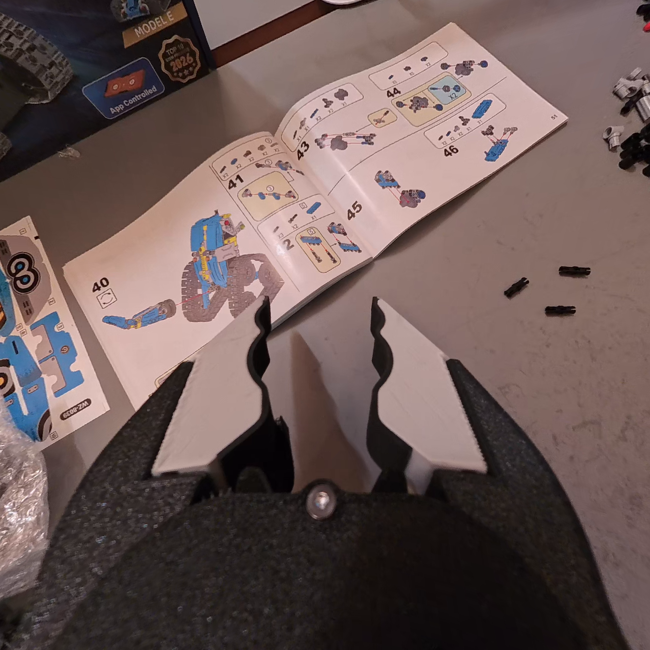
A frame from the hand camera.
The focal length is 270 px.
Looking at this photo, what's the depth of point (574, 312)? 0.175 m
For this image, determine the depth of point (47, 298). 0.196 m
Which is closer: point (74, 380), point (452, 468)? point (452, 468)
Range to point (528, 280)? 0.182 m
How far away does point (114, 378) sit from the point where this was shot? 0.183 m
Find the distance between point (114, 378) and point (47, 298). 0.081 m
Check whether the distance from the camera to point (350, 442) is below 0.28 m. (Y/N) Y
